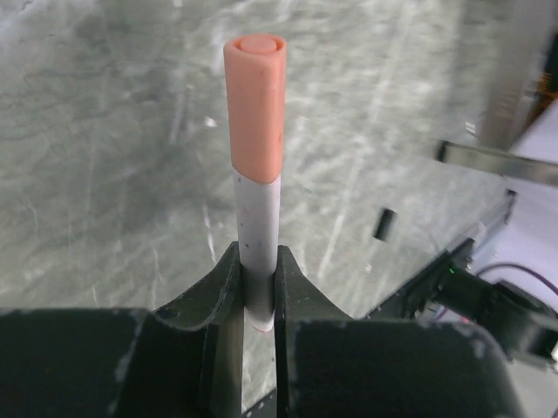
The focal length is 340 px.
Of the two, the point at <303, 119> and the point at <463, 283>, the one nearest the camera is the point at <303, 119>.
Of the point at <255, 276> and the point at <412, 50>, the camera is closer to the point at <255, 276>.
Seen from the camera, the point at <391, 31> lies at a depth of 24.3 cm.
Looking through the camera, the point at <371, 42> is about 23.4 cm away.
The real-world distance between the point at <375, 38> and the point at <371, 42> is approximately 0.4 cm.
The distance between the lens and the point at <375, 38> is 23.5 cm.
